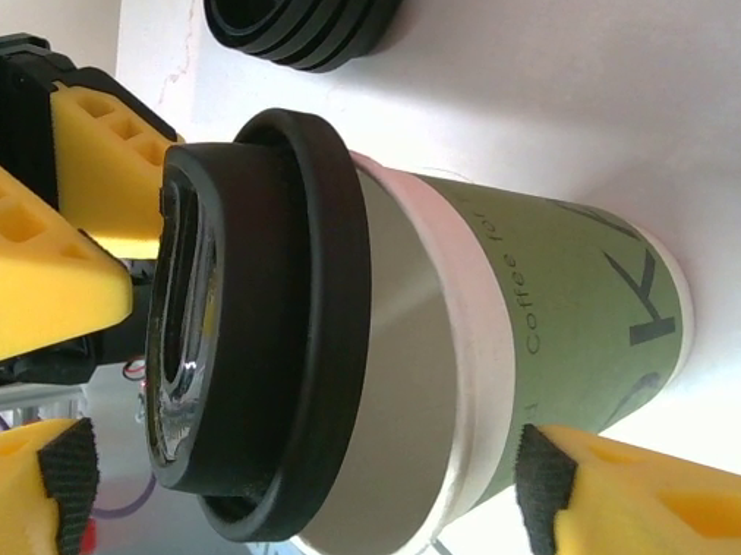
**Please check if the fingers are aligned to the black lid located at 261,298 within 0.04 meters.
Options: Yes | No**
Yes

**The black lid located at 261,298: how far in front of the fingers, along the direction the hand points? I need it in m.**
0.009 meters

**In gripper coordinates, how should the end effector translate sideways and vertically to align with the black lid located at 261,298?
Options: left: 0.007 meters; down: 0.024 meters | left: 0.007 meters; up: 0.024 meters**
left: 0.007 meters; up: 0.024 meters

